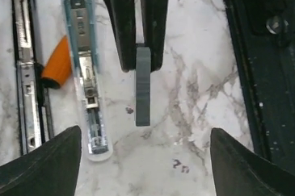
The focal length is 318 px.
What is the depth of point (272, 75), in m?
0.41
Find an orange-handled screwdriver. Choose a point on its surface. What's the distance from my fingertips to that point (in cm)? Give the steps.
Where the fingertips would meet: at (145, 136), depth ≈ 14.9 cm
Orange-handled screwdriver: at (57, 62), depth ≈ 34.2 cm
Forward = object depth - fingertip depth = 34.2 - 14.9 = 19.3 cm
Right of the fingertips ≈ -10.3 cm
Down from the fingertips ≈ -5.5 cm
Straight-line distance = √(forward² + right² + down²) = √(19.3² + (-10.3)² + (-5.5)²) = 22.6 cm
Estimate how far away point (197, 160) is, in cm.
35.6
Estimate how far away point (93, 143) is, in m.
0.33
